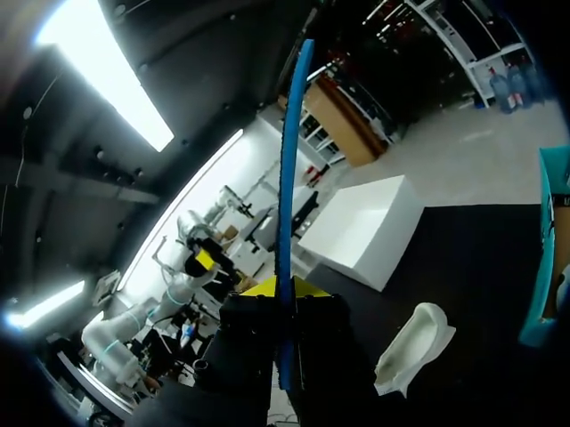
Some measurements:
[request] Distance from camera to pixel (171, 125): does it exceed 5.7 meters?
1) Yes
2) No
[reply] 2
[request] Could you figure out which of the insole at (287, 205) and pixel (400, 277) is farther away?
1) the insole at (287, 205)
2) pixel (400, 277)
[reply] 2
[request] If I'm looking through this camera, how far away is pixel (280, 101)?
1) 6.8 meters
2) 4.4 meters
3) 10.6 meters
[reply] 2
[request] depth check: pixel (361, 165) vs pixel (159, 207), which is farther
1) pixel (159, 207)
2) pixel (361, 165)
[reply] 1
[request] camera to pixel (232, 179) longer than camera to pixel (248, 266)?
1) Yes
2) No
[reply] 1
